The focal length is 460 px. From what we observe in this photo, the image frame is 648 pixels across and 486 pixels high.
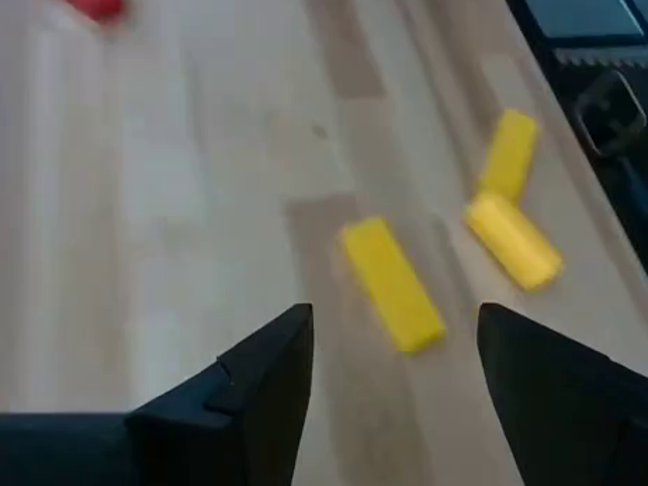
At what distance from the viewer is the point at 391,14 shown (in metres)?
0.358

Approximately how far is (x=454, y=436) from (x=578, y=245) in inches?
6.14

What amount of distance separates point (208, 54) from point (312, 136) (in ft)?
0.303

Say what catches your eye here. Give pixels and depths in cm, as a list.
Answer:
- yellow bar (392,284): 24.5 cm

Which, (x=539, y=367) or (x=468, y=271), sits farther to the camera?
(x=468, y=271)

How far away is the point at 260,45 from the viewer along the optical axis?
322mm

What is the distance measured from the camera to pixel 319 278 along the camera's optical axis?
25.6 cm

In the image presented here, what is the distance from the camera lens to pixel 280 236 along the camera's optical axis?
0.864ft

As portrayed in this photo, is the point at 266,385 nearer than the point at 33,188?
Yes

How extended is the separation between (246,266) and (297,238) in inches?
1.31

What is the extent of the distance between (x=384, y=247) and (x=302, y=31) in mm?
184

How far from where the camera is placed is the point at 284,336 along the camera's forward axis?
86 mm

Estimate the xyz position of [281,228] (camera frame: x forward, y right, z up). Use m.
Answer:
(0.266, -0.024, 0.008)

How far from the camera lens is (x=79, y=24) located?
0.997 ft

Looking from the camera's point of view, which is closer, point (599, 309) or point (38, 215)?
point (38, 215)

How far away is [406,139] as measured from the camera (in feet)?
1.011

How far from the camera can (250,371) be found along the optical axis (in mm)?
71

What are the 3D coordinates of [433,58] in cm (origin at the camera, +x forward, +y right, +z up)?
(34.6, 8.4, 14.2)
